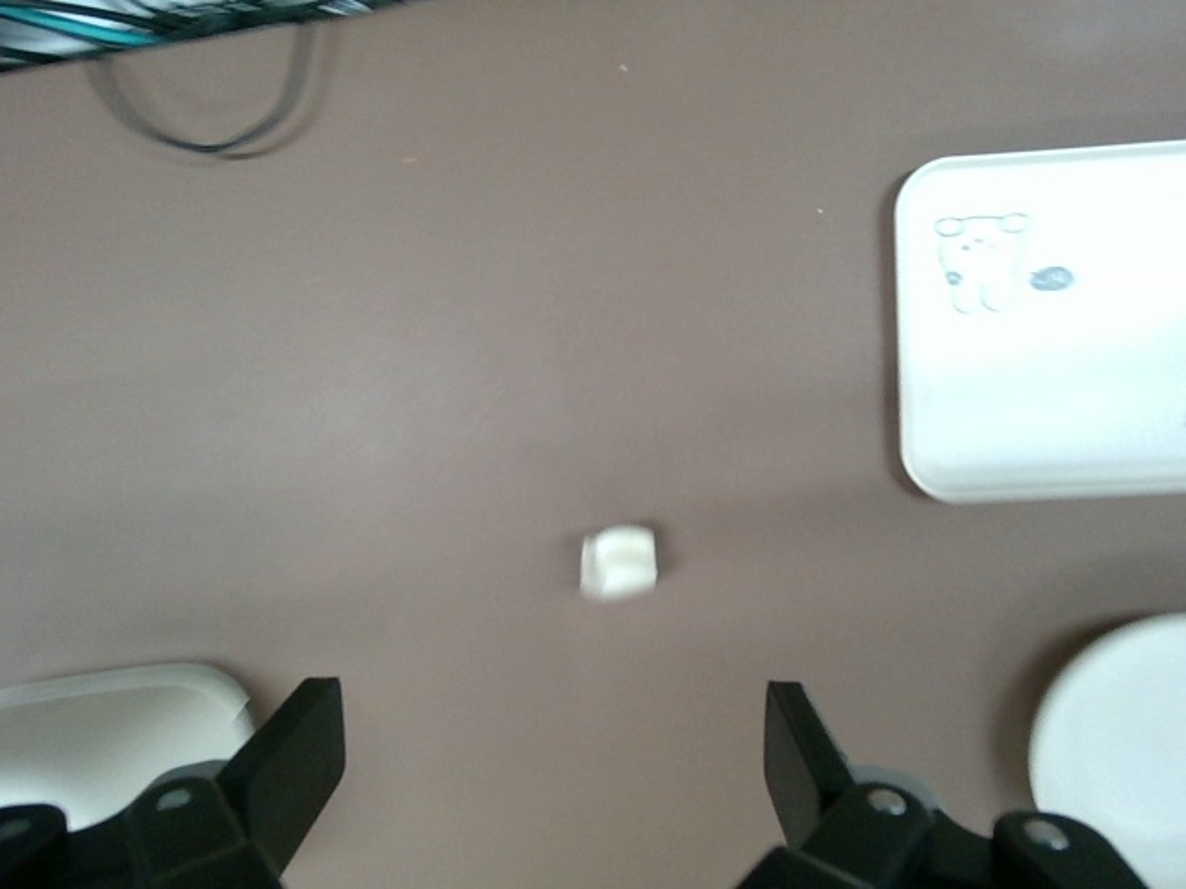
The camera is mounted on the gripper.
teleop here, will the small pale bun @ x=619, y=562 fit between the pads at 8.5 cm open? yes
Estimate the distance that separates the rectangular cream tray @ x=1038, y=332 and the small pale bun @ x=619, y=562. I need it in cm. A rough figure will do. 32
